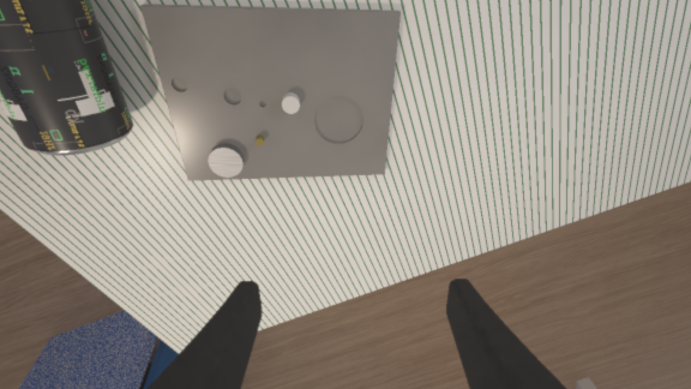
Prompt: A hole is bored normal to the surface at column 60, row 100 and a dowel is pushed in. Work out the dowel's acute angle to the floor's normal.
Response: around 25°

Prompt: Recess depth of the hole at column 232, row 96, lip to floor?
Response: around 0.004 meters

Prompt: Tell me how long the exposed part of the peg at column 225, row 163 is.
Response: around 0.010 meters

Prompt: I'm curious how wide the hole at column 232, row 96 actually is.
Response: around 0.015 meters

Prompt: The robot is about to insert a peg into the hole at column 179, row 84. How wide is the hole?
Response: around 0.013 meters

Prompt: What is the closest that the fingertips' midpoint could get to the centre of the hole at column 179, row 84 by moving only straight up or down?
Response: around 0.115 meters

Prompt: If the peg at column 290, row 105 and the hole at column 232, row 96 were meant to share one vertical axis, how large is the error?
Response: around 0.049 meters

